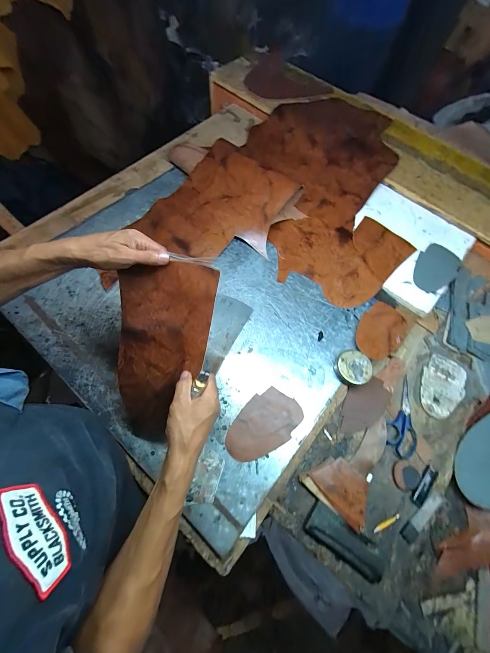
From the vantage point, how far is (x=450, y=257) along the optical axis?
0.684 metres

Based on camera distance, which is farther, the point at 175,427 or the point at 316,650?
the point at 316,650

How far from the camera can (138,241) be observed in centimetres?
36.0

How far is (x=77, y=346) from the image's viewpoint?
1.771 feet

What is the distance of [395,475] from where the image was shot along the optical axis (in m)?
0.509

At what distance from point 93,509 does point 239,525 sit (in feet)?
0.803

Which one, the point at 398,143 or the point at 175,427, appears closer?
the point at 175,427

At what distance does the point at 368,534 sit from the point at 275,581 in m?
0.912

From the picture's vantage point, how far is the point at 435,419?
563 millimetres

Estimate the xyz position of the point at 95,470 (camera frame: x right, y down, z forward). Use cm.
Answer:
(-19.1, 18.4, 32.4)

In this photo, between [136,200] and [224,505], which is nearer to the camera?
[224,505]

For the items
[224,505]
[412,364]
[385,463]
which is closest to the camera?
[224,505]

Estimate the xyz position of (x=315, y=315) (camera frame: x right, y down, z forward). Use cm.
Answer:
(17.2, -2.7, 62.1)

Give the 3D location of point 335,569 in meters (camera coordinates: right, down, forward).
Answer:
(0.159, 0.430, 0.447)

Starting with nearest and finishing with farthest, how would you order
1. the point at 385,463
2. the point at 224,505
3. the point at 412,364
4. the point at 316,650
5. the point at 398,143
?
the point at 224,505
the point at 385,463
the point at 412,364
the point at 398,143
the point at 316,650

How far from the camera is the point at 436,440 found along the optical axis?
548mm

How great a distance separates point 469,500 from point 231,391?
52.7 cm

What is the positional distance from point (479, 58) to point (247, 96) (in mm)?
1822

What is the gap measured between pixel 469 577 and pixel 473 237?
77.9 centimetres

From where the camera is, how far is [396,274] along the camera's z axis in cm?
66.1

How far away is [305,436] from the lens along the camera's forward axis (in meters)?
0.500

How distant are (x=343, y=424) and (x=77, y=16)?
1669 millimetres

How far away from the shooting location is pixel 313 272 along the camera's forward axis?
662 millimetres
